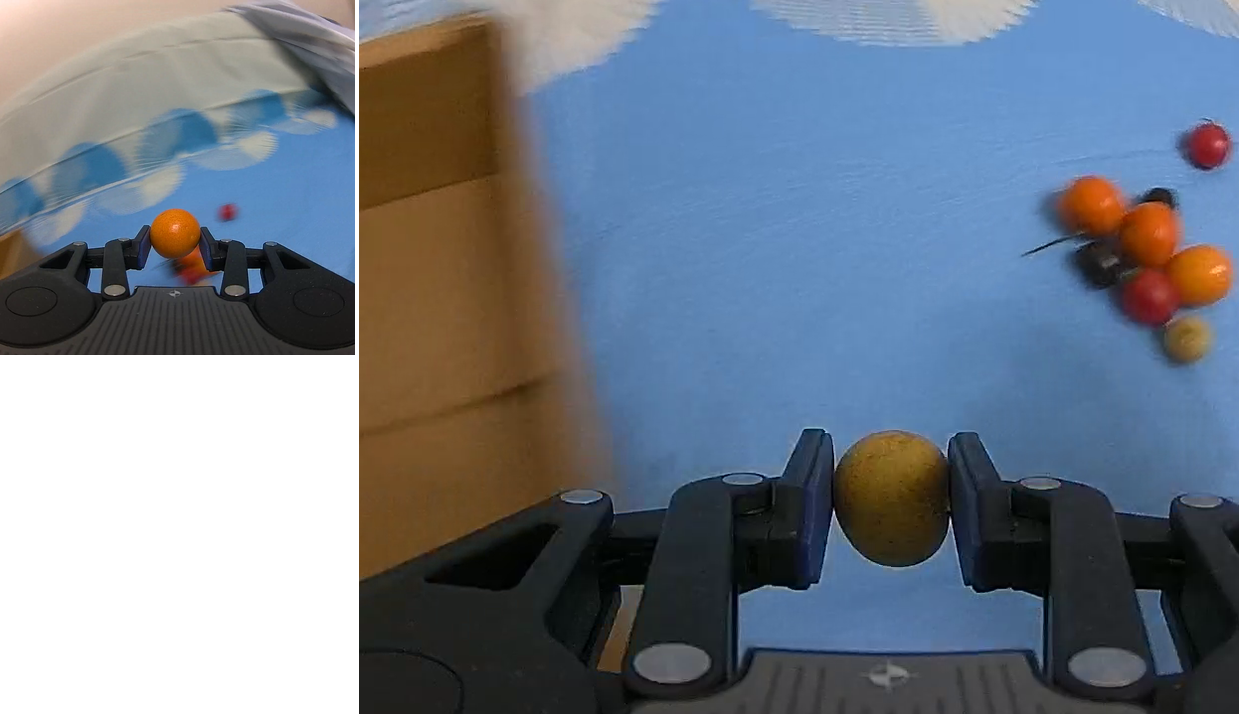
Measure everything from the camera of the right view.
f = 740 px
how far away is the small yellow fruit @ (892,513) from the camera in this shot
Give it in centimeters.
~12.9 cm

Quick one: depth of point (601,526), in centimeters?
~9.7 cm

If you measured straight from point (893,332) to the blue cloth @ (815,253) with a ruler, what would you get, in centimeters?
~6.1 cm

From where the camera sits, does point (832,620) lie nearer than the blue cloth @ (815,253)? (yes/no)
yes

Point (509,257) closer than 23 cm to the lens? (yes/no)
no

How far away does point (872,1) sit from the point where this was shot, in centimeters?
~48.0 cm

